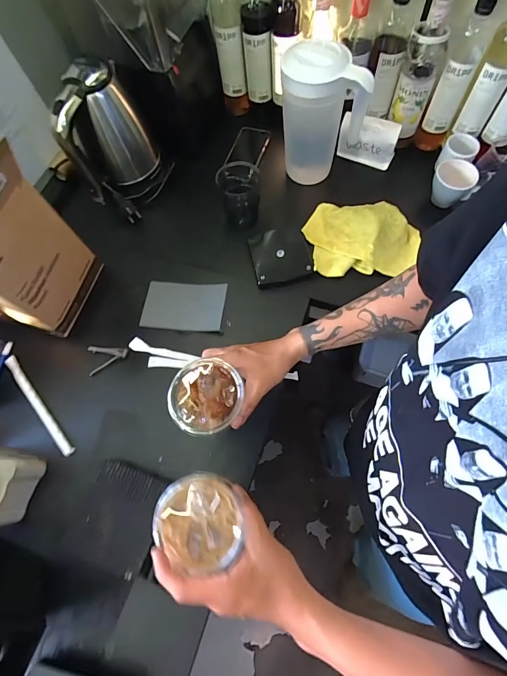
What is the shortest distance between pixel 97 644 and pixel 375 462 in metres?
0.490

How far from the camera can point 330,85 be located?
1.878 feet

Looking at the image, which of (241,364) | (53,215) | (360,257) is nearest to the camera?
(241,364)

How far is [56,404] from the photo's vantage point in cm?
64.6

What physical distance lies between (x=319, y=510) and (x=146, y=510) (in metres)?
1.030

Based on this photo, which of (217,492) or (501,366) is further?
(217,492)

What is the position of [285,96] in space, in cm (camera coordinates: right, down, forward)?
(5.8, -42.3, 59.0)

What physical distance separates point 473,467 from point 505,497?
0.087ft

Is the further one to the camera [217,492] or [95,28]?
[95,28]

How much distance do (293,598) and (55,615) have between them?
40.7cm

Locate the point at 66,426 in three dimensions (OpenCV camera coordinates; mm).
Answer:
(-333, 157, 632)

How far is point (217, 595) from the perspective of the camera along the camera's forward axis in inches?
13.53

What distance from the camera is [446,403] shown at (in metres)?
0.279

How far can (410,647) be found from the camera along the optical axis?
1.090ft

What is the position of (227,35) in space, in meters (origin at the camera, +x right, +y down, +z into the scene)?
(-0.053, -0.625, 0.696)

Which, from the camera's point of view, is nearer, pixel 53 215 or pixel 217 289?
pixel 53 215

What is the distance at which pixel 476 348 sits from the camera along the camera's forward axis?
245mm

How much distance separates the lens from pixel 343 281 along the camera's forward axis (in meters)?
0.693

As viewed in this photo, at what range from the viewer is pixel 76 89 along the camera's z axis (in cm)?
59.2

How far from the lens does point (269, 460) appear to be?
1.463 metres

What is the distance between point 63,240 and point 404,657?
714mm

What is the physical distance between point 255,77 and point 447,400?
32.44 inches

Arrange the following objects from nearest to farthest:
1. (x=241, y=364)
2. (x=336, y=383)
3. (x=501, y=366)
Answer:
1. (x=501, y=366)
2. (x=241, y=364)
3. (x=336, y=383)
